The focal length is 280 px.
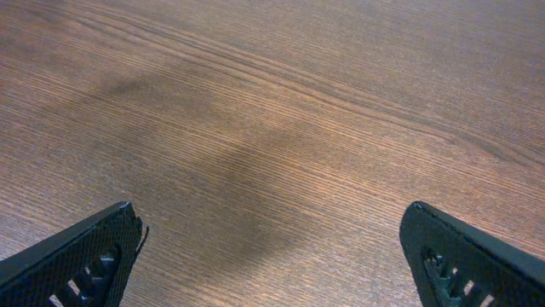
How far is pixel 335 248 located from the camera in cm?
19.3

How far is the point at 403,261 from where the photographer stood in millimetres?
193

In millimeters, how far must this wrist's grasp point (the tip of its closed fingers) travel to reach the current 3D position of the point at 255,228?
103

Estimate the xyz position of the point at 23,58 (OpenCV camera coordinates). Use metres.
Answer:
(-0.228, -0.087, 0.253)

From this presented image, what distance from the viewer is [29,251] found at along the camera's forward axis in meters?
0.063

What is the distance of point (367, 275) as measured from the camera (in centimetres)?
18.6

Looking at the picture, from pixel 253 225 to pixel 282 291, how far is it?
0.047 metres

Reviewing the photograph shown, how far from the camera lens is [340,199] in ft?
0.692

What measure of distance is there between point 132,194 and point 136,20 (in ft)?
0.642

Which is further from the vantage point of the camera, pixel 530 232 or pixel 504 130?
pixel 504 130

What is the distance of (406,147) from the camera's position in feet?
0.781

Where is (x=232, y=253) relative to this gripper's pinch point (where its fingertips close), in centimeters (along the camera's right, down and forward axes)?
(-2.6, 3.4, 9.2)

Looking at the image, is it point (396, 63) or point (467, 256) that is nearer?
point (467, 256)

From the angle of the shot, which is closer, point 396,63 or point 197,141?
point 197,141

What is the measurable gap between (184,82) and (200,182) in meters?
0.101

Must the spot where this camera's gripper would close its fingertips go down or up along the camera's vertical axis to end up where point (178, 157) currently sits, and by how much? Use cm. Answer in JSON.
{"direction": "up", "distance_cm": 3.1}

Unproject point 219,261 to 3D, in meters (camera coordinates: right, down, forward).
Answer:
(-0.034, 0.073, 0.184)

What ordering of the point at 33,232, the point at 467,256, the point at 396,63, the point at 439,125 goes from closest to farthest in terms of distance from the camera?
the point at 467,256 < the point at 33,232 < the point at 439,125 < the point at 396,63

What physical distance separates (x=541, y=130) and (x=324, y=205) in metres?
0.229

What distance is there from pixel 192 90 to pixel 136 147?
0.228 feet

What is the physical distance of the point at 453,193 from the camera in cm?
22.1

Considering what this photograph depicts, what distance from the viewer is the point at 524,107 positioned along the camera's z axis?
27.1 cm

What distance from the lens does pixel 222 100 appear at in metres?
0.247

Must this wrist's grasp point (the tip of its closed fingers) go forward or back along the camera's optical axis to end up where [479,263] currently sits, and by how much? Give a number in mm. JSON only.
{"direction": "back", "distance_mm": 31}

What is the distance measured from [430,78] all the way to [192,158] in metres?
0.246

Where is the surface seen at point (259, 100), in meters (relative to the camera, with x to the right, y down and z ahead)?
(-0.010, -0.047, 0.250)

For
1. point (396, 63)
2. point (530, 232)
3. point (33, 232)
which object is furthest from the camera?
point (396, 63)
